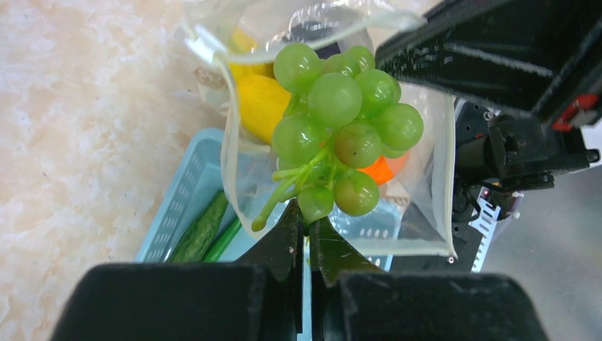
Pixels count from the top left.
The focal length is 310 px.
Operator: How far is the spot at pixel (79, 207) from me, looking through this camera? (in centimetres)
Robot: 30.0
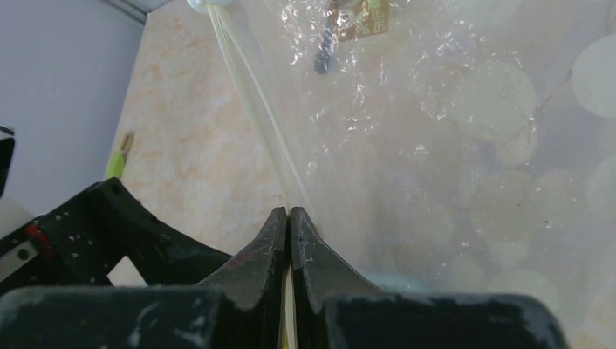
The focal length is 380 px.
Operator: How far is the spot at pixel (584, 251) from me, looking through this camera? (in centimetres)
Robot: 24.3
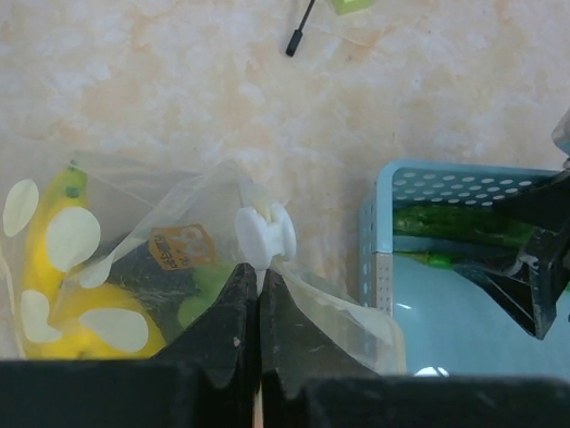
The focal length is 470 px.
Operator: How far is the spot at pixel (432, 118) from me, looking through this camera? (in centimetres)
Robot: 43.3
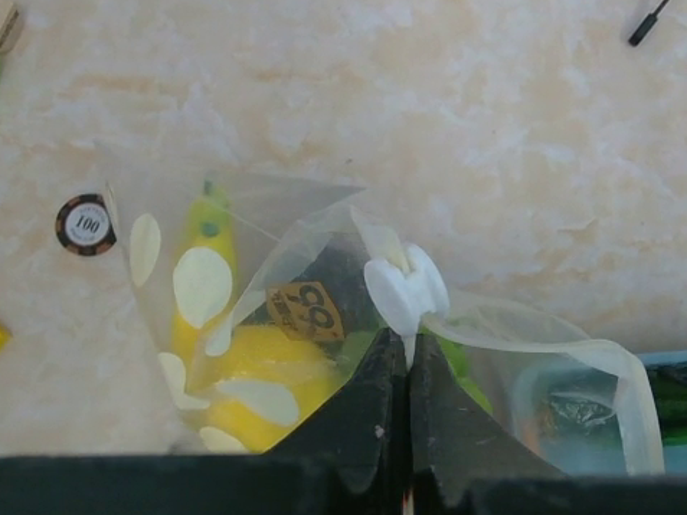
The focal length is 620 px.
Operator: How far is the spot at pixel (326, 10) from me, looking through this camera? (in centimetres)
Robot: 43.2
